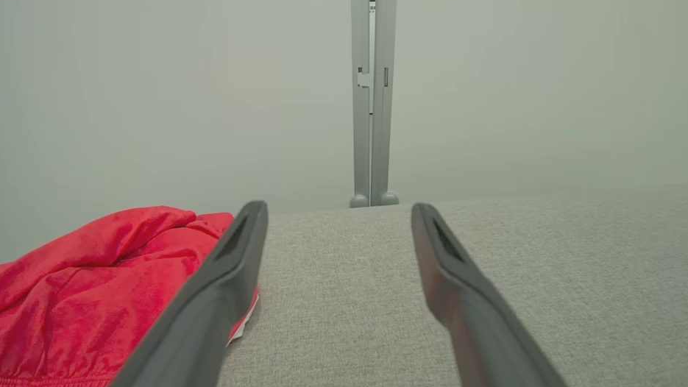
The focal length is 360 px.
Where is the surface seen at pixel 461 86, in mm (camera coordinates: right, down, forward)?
(229, -209, 711)

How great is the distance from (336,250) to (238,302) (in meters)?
0.291

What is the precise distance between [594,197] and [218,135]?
62.7cm

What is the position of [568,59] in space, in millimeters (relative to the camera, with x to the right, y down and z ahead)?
(437, -262, 711)

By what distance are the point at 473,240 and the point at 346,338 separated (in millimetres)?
184

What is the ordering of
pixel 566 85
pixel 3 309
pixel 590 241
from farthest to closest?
1. pixel 566 85
2. pixel 590 241
3. pixel 3 309

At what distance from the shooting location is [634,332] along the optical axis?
265 mm

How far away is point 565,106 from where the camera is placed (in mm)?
750

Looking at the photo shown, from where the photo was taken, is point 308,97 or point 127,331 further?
point 308,97

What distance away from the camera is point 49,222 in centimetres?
72.7

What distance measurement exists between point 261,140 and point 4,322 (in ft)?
1.773

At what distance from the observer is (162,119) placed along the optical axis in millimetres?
669

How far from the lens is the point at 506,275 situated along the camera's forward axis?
32.5 cm

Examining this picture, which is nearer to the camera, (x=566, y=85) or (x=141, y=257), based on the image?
(x=141, y=257)

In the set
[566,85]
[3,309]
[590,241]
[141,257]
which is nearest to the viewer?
[3,309]

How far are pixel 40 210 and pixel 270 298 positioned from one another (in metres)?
0.708

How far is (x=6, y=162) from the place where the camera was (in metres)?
0.664

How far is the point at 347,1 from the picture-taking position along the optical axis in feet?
2.052

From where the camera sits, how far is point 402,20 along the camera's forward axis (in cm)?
65.0

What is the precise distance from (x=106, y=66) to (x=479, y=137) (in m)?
0.729

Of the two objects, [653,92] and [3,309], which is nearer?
[3,309]

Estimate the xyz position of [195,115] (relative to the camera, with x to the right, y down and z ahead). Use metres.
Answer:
(-0.283, -0.150, 0.674)

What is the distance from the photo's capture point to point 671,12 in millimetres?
694
